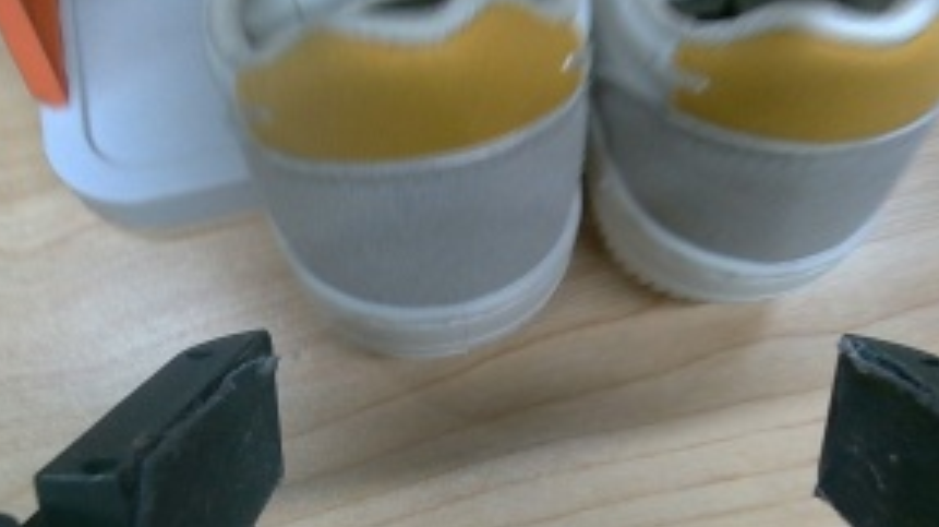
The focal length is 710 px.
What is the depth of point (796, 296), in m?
0.170
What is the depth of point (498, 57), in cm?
9.0
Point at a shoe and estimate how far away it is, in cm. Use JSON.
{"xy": [400, 60], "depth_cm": 8.6}
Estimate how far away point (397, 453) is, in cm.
15.5
